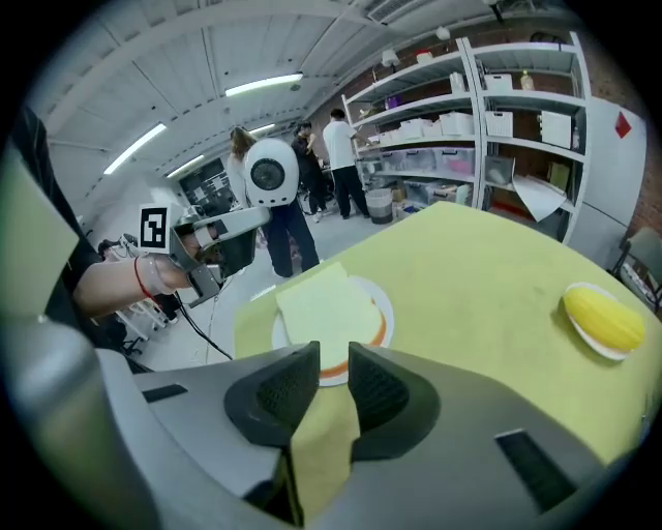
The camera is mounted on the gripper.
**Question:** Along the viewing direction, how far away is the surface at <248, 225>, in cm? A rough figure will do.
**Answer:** 21 cm

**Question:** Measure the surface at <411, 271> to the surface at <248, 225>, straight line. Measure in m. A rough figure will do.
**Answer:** 0.26 m

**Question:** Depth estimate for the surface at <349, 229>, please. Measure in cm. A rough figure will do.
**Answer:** 236 cm

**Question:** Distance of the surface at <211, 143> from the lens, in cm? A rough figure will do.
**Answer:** 314 cm

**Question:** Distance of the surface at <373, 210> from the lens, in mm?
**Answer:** 2036 mm

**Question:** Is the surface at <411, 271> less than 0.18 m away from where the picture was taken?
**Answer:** No

